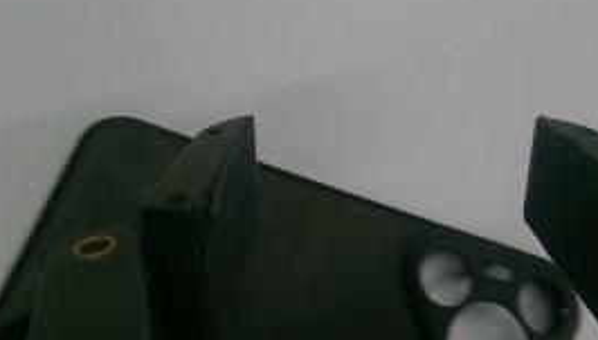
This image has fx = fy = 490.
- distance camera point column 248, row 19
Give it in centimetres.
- 17.9 centimetres.
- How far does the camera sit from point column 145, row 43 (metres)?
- 0.167 metres.
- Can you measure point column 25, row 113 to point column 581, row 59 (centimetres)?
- 22.4 centimetres.
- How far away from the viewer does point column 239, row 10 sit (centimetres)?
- 17.9 centimetres.
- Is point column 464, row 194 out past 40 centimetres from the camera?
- No.
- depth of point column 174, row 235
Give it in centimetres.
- 7.2 centimetres.
